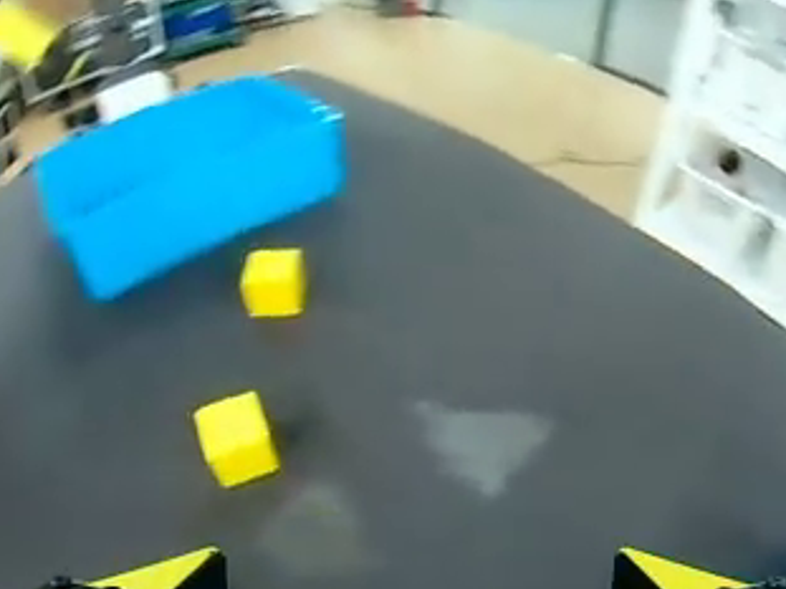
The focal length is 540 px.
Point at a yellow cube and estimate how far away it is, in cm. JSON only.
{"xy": [269, 281], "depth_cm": 31.1}
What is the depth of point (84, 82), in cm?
231.4
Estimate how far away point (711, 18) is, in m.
1.007
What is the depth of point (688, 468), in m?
0.272
